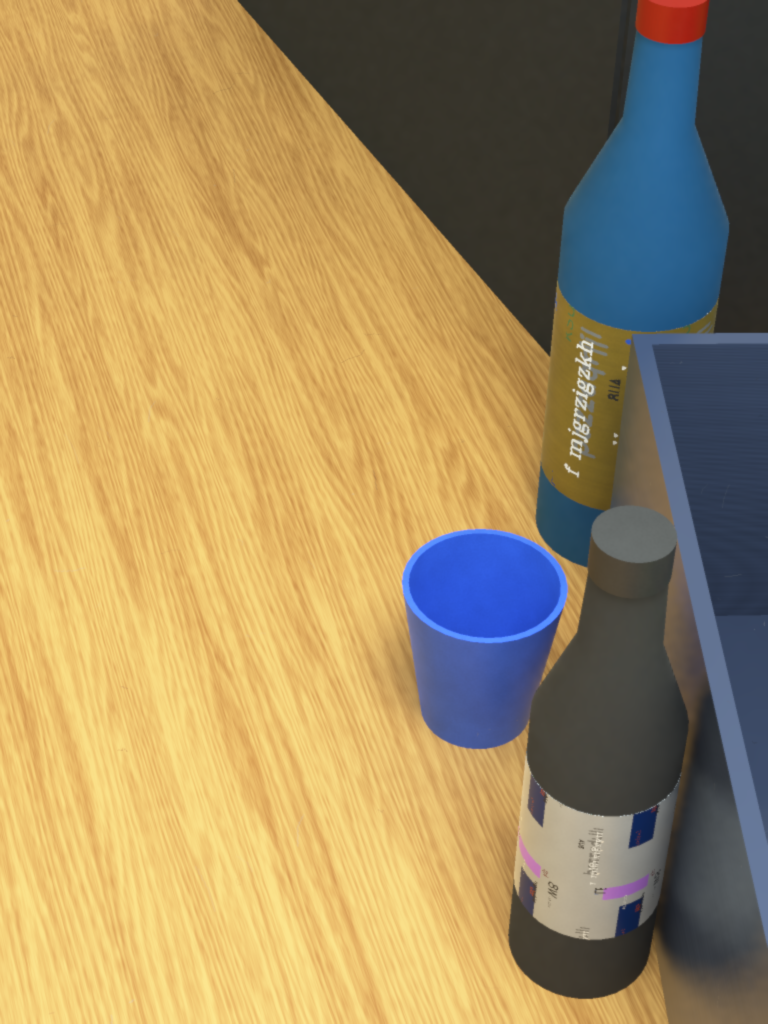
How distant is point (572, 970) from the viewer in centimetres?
85.1

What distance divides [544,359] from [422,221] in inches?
6.05

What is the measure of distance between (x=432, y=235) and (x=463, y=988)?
1.814ft

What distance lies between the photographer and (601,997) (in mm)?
863

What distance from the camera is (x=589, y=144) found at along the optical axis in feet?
3.537

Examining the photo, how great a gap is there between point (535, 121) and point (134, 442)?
27.6 cm

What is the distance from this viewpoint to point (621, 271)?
0.939m

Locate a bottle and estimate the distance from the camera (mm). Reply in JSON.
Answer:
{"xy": [602, 773], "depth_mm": 771}

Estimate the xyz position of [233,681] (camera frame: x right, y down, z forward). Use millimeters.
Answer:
(-71, 80, 994)

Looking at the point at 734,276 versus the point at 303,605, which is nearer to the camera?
the point at 303,605

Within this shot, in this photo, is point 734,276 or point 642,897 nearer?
point 642,897

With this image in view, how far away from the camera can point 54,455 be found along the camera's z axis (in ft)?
3.660

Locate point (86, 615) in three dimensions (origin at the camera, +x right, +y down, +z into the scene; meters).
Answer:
(-0.146, 0.051, 1.025)

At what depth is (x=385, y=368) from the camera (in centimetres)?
117.9

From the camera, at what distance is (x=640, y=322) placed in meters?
0.955

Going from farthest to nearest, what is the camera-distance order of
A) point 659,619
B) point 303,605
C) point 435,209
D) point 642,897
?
point 435,209
point 303,605
point 642,897
point 659,619

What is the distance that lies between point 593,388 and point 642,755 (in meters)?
0.262

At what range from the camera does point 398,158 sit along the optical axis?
131.1 centimetres
